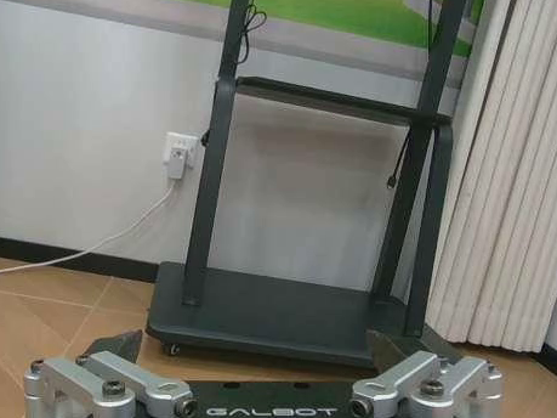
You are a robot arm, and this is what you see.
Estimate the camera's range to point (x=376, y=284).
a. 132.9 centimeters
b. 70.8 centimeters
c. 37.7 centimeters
a
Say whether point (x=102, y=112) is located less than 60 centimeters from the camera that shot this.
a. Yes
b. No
b
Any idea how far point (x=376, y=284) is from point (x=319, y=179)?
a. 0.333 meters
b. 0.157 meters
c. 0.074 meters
a
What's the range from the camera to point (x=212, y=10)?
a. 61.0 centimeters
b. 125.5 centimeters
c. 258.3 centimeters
b
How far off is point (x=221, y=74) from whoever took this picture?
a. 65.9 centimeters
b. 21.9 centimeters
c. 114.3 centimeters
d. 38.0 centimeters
c
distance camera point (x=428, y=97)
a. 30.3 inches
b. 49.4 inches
b
